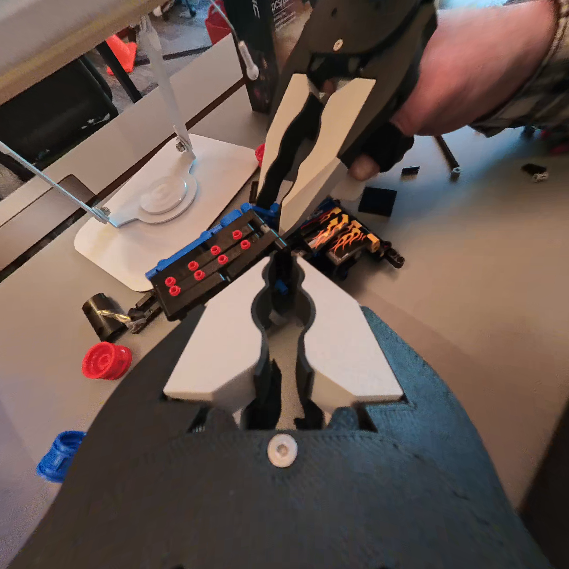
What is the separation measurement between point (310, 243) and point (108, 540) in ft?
0.502

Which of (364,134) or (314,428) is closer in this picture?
(364,134)

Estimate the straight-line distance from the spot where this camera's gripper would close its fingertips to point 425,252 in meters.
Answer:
0.140

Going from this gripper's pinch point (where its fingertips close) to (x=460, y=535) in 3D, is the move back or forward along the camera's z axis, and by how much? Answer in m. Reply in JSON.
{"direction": "back", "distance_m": 0.113}

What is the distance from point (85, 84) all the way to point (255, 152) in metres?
1.153

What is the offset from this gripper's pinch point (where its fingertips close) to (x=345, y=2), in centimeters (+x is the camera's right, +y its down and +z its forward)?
(3.5, -14.7, -1.4)

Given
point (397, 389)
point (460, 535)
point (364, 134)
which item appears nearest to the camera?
point (460, 535)

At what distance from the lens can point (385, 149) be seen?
154 millimetres

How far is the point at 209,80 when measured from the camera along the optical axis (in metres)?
0.428

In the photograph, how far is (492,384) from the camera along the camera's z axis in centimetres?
16.3

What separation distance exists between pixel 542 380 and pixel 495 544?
18.5cm

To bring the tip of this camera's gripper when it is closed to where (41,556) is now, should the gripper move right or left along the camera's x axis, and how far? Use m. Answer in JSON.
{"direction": "left", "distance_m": 0.041}

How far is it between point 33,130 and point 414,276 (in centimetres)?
144.5

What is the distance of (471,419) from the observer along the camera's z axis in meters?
0.157

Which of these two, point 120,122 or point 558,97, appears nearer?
point 558,97

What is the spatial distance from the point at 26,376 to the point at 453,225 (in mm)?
436

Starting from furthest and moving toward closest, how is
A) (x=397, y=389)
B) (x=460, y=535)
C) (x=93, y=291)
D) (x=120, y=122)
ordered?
1. (x=120, y=122)
2. (x=93, y=291)
3. (x=397, y=389)
4. (x=460, y=535)

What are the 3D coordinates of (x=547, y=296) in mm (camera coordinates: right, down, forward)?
(198, 9, 179)

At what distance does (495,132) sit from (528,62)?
0.076m

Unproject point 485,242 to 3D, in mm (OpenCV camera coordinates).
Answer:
(173, -36, 206)

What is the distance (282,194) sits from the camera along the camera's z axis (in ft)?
0.903

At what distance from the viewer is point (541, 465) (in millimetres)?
141

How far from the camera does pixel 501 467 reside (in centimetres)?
14.5

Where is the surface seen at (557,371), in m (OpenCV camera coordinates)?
(0.182, 0.058, 0.159)

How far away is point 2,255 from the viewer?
0.328 metres

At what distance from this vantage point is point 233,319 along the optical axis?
0.088 meters
